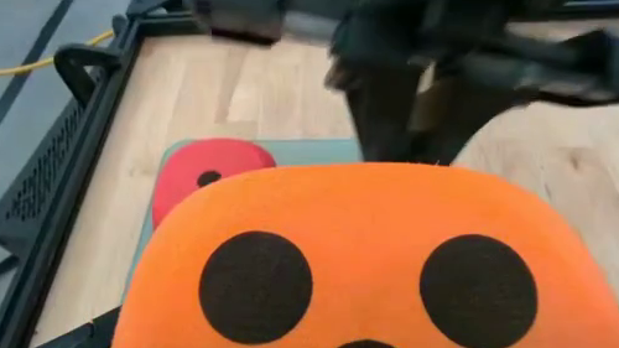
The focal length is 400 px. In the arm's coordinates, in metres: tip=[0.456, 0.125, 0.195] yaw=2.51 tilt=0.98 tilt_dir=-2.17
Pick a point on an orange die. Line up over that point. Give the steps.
Orange die: at (367, 295)
Going straight down, the gripper lands at: (350, 283)
Offset right in the picture: about 0.000 m
Offset up in the picture: about -0.024 m
Picture right, in the arm's axes = (cos(yaw), sin(yaw)) = (cos(2.51), sin(2.51)) = (-0.807, 0.590)
Picture up, in the arm's axes = (-sin(yaw), cos(yaw)) = (-0.590, -0.807)
Move = offset right * picture right + offset up * picture up = 0.000 * (-0.807, 0.590) + (-0.024) * (-0.590, -0.807) = (0.014, 0.019) m
Target = tip + move = (0.456, 0.125) + (0.014, 0.019) = (0.470, 0.144) m
Distance to move = sqrt(0.014^2 + 0.019^2) = 0.024 m
Lined up before moving (within 0.02 m)? 0.024 >= 0.02, so no
